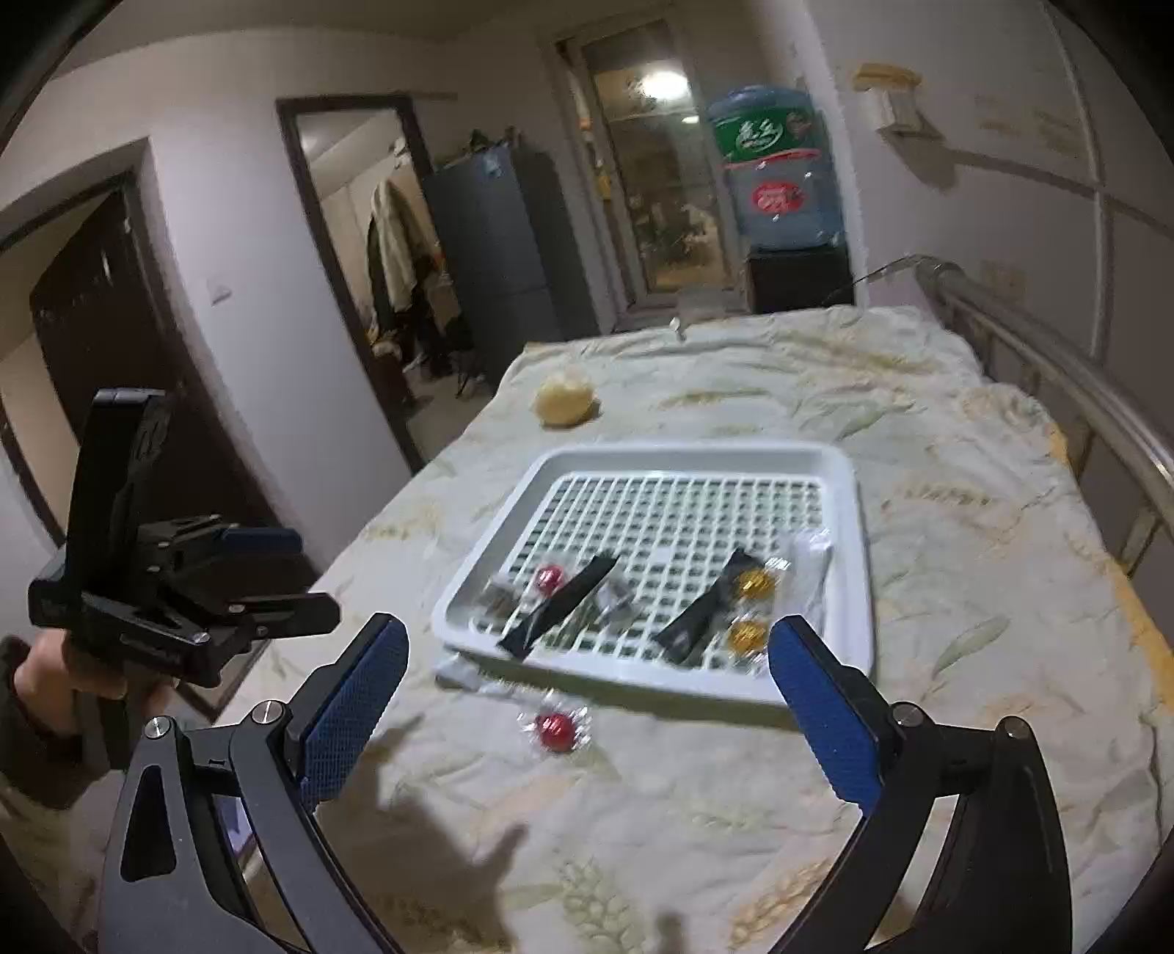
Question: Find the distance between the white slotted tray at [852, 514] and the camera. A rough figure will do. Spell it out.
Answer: Three hundred seven millimetres.

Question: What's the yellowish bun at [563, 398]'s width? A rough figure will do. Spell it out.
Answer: Eighty-four millimetres.

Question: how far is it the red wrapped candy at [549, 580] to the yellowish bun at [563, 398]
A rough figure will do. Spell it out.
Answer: Three hundred eight millimetres.

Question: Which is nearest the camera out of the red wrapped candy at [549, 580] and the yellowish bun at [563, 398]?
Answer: The red wrapped candy.

